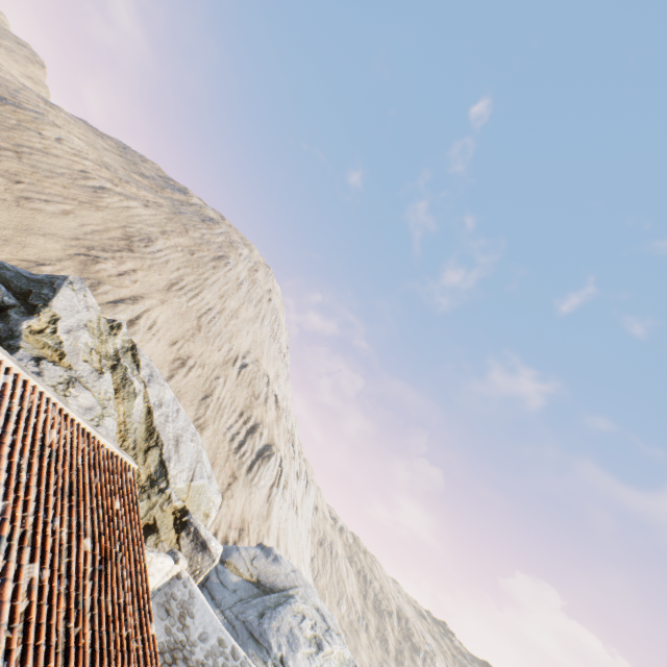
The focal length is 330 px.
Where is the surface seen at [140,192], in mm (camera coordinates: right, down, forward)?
(-31122, -22733, 53688)

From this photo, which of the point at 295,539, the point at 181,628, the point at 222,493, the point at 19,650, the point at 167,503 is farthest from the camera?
the point at 295,539

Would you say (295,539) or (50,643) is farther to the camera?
(295,539)

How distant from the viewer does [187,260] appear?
5188 cm

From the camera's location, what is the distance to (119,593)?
5789 mm

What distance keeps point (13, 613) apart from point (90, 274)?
3646 cm

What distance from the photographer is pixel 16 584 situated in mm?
4059

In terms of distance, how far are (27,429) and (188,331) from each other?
40844mm

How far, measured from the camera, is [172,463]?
14891 millimetres

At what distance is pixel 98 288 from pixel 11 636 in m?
35.0

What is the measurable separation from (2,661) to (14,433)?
287cm

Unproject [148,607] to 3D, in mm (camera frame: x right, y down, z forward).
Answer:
(-3597, 5319, 6484)

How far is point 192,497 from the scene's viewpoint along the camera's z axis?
15.9m

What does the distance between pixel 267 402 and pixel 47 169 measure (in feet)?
131

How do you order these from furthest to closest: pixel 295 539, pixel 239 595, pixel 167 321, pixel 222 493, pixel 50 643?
pixel 295 539
pixel 167 321
pixel 222 493
pixel 239 595
pixel 50 643

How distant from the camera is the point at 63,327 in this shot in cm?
1336

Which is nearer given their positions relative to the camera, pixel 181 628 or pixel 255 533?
pixel 181 628

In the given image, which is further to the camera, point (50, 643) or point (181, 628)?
point (181, 628)

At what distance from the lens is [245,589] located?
15.4 metres

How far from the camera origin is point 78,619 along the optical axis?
4.68 metres

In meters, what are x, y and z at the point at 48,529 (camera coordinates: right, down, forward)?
(-4.15, 2.86, 4.86)

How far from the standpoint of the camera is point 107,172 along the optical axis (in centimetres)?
4922

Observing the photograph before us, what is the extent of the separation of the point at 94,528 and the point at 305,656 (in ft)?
39.8
